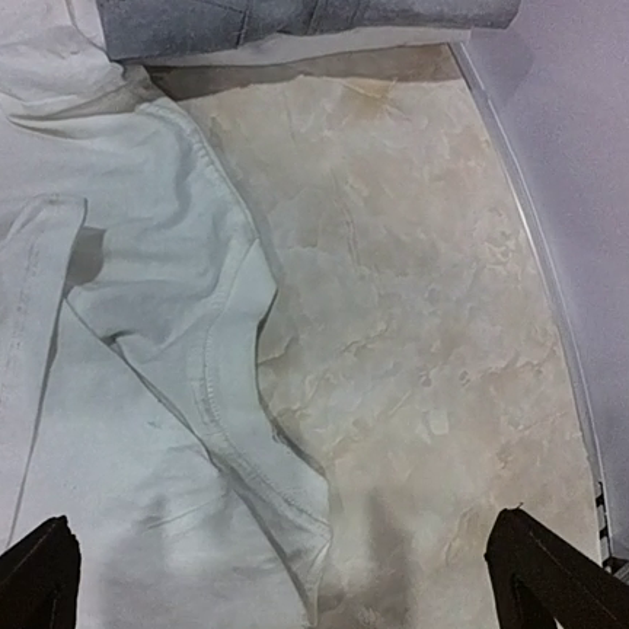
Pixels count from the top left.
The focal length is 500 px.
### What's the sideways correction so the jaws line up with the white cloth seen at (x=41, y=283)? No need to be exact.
left 4 inches

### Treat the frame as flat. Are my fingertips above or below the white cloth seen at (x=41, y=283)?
below

